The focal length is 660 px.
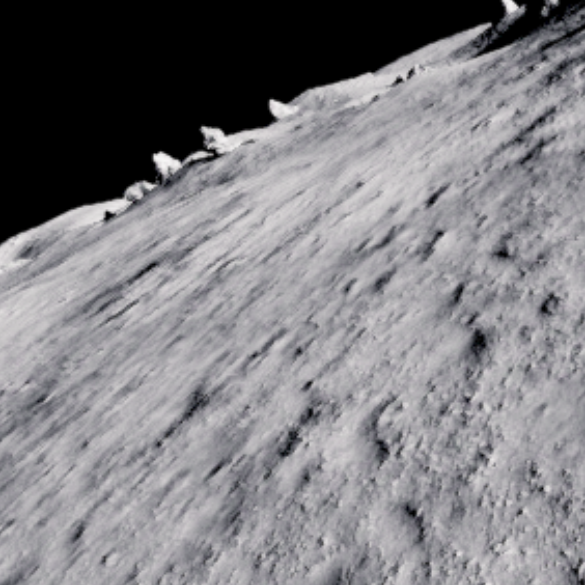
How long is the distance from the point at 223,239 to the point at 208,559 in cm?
1602

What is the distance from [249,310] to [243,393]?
394 centimetres

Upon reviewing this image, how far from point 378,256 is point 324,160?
53.3 ft

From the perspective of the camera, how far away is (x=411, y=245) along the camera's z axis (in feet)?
46.0

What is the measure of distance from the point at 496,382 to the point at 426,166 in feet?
38.3

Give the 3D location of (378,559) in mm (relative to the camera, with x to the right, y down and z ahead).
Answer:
(911, 2828, 6737)

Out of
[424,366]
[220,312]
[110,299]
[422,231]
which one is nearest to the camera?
[424,366]

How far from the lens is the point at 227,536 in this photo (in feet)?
28.0

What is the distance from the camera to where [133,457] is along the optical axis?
39.1ft

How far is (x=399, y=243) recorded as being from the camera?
1450 cm

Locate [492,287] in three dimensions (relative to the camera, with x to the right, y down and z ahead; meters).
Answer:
(3.32, -0.09, 10.62)

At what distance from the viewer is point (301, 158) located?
36.1 m

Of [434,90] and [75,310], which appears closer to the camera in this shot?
[75,310]

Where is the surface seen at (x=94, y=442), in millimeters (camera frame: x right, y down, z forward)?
(-3688, 2937, 13369)

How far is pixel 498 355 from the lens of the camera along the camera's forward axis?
347 inches

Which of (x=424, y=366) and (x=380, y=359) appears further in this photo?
(x=380, y=359)

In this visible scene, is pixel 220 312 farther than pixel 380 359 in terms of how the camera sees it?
Yes

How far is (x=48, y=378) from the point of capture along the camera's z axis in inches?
728

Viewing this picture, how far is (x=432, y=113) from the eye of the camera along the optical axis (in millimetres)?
27343

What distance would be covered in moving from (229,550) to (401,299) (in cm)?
558

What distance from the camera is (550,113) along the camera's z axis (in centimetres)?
1756

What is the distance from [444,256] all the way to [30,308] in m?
17.9

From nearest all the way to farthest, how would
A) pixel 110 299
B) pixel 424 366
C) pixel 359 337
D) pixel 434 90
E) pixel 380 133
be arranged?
pixel 424 366
pixel 359 337
pixel 110 299
pixel 380 133
pixel 434 90
